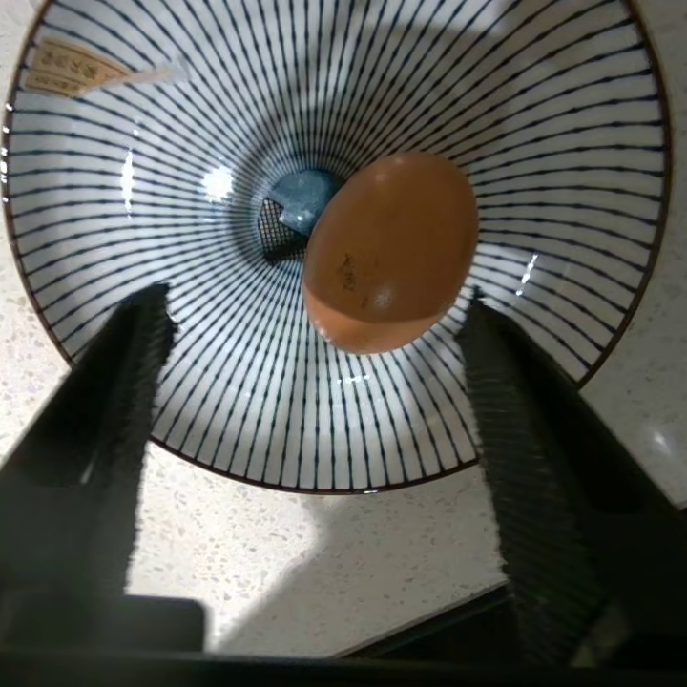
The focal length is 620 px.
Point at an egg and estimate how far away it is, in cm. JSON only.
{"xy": [392, 239], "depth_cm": 15.4}
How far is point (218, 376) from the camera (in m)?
0.219
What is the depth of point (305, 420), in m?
0.218
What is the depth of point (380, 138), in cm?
18.1
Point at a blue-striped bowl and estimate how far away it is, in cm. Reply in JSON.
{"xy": [507, 84], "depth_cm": 16.9}
